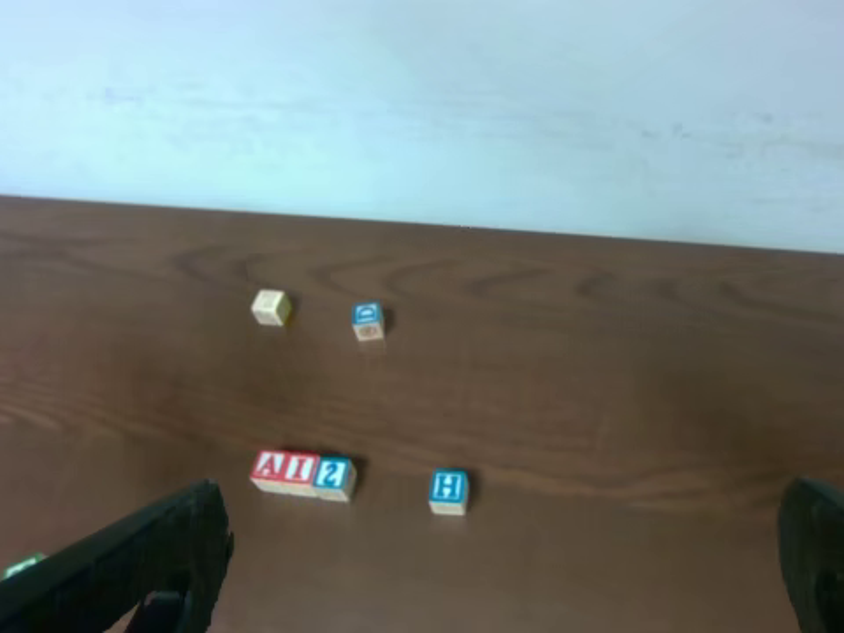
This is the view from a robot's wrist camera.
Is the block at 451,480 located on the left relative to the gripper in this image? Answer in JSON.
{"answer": true}
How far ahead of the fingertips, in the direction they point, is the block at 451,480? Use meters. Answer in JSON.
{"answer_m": 0.335}
